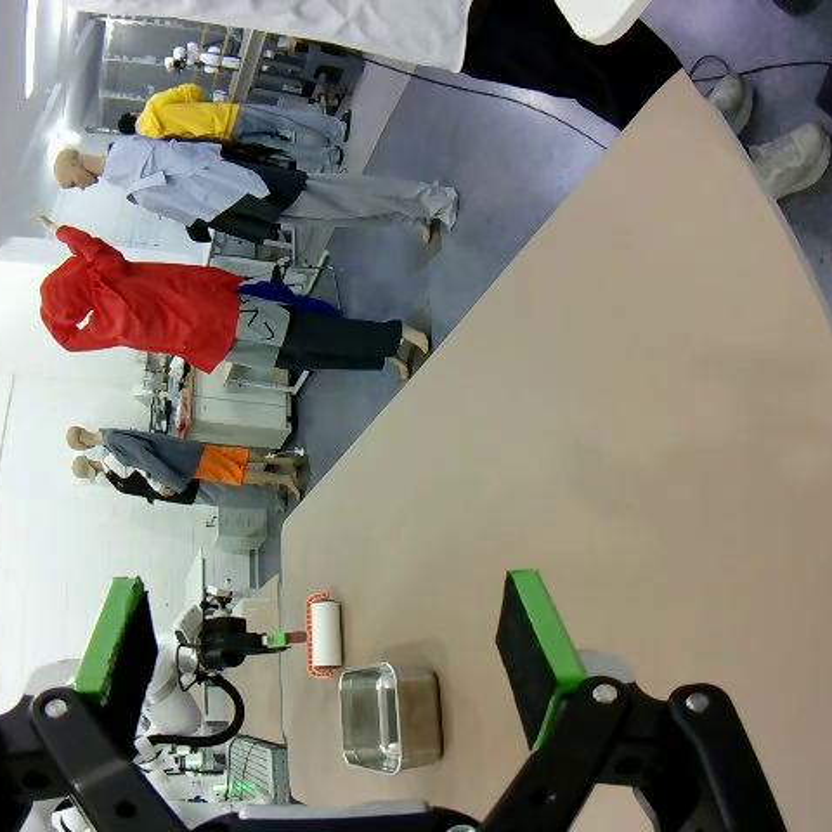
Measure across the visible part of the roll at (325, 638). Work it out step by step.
True size: about 10.6 cm
Opposite edges: (324, 600), (327, 668)
Size in pixels = sqrt((327 - 324)^2 + (668 - 600)^2) = 68 px
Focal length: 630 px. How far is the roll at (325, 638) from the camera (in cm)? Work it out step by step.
Depth = focal length * true size / size in pixels = 630 * 10.6 / 68 = 98.2 cm
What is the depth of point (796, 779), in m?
0.243
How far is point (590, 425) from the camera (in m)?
0.475
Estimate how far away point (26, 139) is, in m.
3.516
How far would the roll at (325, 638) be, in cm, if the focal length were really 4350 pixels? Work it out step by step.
Depth = focal length * true size / size in pixels = 4350 * 10.6 / 68 = 678.1 cm
